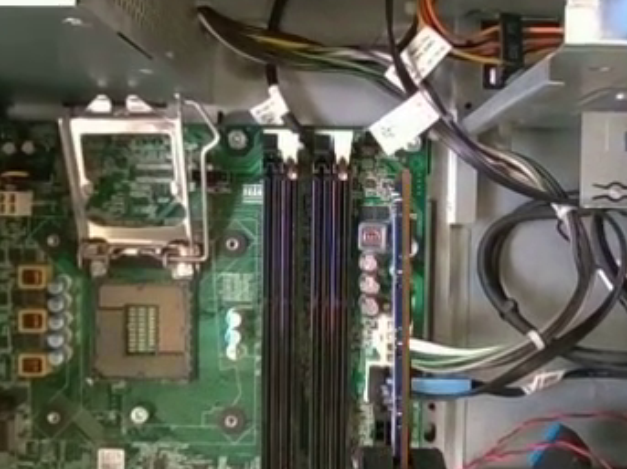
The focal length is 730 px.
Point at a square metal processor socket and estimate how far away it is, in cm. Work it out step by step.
Pixel: (147, 331)
Endpoints: (95, 331), (191, 331)
Size in the image = 191 − 95 = 96 px
Real size ≈ 4.0 cm
Depth = focal length × real size ÷ size in the image = 730 × 4.0 ÷ 96 = 30.4 cm
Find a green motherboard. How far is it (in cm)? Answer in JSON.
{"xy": [225, 406], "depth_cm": 30.6}
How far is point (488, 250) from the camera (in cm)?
30.8
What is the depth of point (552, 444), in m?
0.279
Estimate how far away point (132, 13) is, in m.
0.194
